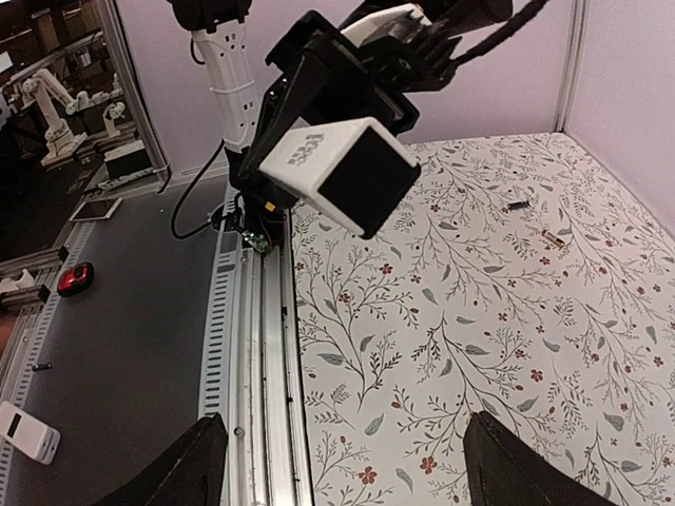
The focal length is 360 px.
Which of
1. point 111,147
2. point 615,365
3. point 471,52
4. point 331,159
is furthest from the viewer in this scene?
point 111,147

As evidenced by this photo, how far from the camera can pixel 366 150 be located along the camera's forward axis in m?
0.10

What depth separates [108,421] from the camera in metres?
0.37

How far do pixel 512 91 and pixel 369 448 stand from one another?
821 mm

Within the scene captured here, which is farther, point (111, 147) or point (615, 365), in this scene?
point (111, 147)

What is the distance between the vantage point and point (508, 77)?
72.3 centimetres

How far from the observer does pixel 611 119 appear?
622mm

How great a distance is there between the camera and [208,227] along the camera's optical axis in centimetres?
62.9

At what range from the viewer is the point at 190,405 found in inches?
15.27

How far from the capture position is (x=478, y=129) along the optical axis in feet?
2.66

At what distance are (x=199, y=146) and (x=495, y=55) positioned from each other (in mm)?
702

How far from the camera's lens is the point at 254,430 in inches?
14.27

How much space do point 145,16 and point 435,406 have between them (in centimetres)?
81.0

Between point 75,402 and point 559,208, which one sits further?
point 559,208

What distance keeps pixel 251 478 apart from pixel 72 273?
50.4 cm

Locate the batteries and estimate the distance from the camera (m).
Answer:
[516,203], 0.579 m

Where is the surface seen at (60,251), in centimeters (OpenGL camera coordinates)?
(-58.9, -0.1, -60.4)

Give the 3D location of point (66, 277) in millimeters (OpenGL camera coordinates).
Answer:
(-509, -50, -540)
